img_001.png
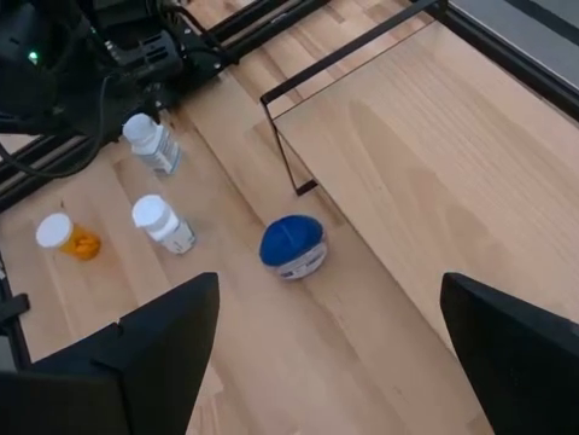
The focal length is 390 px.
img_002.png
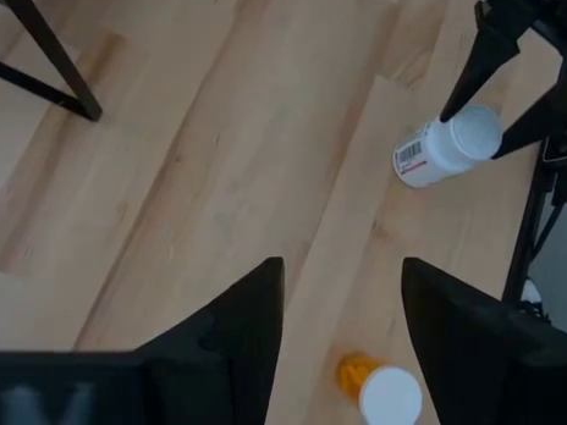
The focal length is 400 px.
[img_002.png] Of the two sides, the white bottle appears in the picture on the right.
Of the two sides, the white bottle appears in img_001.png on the left.
